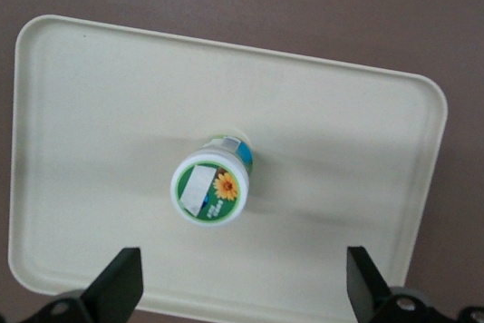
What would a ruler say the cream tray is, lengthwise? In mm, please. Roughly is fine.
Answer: Around 387 millimeters
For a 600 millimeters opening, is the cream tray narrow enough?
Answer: Yes
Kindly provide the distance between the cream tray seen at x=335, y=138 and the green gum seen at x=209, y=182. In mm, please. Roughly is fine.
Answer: Around 130 millimeters
